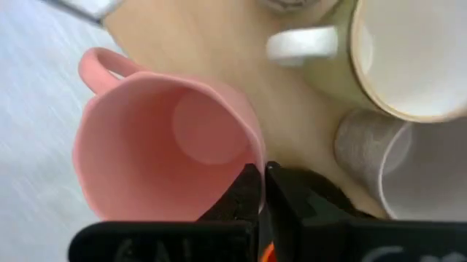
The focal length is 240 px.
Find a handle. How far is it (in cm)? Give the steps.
Location: (295, 44)
Endpoints: (267, 50), (337, 44)
Size in the image = √((337 − 267)² + (50 − 44)²) = 70 px
Real size ≈ 4.3 cm
Depth = focal length × real size / size in the image = 240 × 4.3 / 70 = 14.7 cm
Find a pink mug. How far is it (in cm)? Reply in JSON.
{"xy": [169, 138], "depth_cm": 16.1}
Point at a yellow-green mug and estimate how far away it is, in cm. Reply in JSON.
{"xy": [380, 55], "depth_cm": 12.9}
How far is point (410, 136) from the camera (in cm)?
23.8
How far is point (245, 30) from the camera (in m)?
0.230
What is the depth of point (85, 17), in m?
0.263
